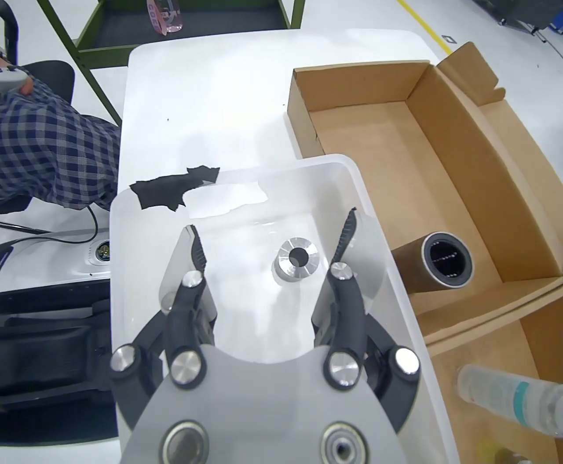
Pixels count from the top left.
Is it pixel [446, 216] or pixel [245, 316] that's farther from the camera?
pixel [446, 216]
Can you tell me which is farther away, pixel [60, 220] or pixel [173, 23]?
pixel [60, 220]
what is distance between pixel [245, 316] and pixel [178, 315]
16.0 centimetres
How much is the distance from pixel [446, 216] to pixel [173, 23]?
94.0 centimetres
